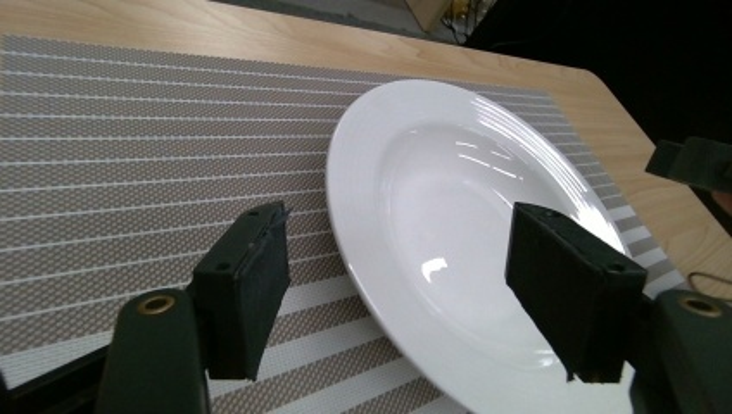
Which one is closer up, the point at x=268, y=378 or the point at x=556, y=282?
the point at x=556, y=282
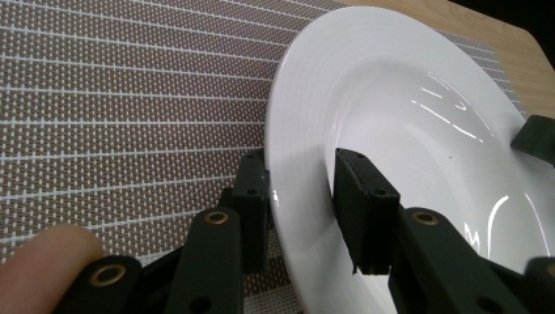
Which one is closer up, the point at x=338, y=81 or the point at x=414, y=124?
the point at x=338, y=81
